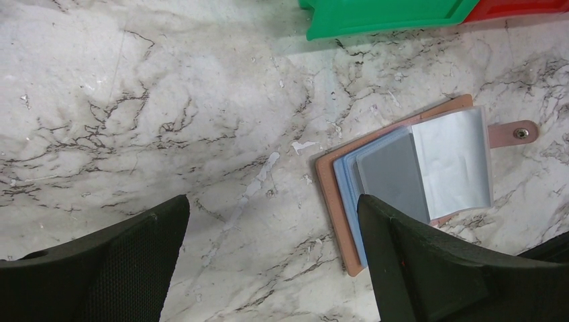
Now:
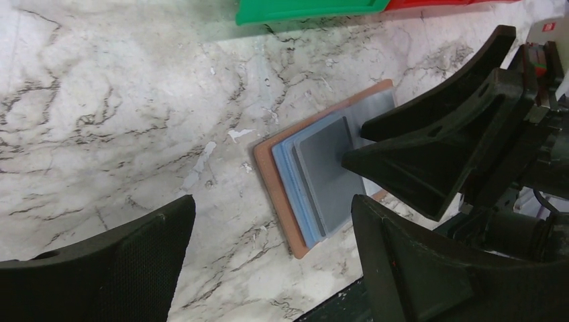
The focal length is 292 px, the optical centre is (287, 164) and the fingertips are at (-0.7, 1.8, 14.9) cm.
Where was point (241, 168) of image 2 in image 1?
[301, 179]
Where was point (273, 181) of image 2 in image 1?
[332, 195]
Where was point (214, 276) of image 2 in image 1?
[267, 283]
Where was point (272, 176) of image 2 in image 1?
[331, 190]
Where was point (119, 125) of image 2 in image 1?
[193, 132]
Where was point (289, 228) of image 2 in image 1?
[344, 243]
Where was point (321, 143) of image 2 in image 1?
[385, 160]
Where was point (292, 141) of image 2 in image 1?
[354, 156]
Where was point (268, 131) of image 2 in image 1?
[331, 144]
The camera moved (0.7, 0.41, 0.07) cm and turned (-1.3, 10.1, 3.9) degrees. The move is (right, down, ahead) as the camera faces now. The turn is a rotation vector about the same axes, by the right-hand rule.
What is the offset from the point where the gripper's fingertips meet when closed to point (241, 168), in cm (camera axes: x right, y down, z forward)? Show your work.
In image 1: (301, 179)
Lens distortion: small
Without the rotation = (301, 179) rotated by (1.3, -10.1, -3.9) degrees = (250, 173)
Disparity in x = 250 - 241 = 9 px, too small to triangulate
Estimated depth ~ 20.9 cm
Right of the camera = (x - centre x) * depth / focal length = (241 - 287) * 20.9 / 292 = -3.3 cm
Down from the camera = (y - centre y) * depth / focal length = (168 - 164) * 20.9 / 292 = 0.3 cm
Offset = (right, down, depth) - fingertips = (-3.3, 0.3, 20.9) - (-0.7, 1.8, 14.9) = (-2.6, -1.5, 6.0) cm
If I closed now, would that point be between the fingertips? no
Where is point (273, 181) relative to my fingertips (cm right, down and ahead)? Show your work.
In image 1: (332, 195)
Lens distortion: small
Without the rotation = (332, 195) rotated by (1.3, -10.1, -3.9) degrees = (282, 187)
Disparity in x = 282 - 273 = 9 px, too small to triangulate
Estimated depth ~ 21.6 cm
Right of the camera = (x - centre x) * depth / focal length = (273 - 287) * 21.6 / 292 = -1.0 cm
Down from the camera = (y - centre y) * depth / focal length = (181 - 164) * 21.6 / 292 = 1.3 cm
Offset = (right, down, depth) - fingertips = (-1.0, 1.3, 21.6) - (-0.7, 1.8, 14.9) = (-0.3, -0.5, 6.7) cm
If I closed now, would that point be between the fingertips? no
